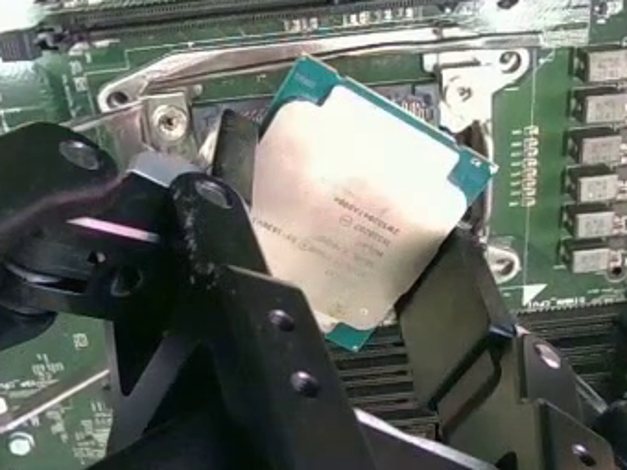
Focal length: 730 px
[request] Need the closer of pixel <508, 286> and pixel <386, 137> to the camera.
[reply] Pixel <386, 137>
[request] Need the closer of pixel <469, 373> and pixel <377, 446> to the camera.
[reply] Pixel <377, 446>
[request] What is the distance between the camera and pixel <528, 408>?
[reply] ~4.1 inches
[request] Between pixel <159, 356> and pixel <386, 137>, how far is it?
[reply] ~2.5 inches
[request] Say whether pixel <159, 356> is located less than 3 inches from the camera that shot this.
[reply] No
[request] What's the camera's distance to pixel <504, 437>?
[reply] ~4.1 inches
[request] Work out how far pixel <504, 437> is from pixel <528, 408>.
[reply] ~0.2 inches
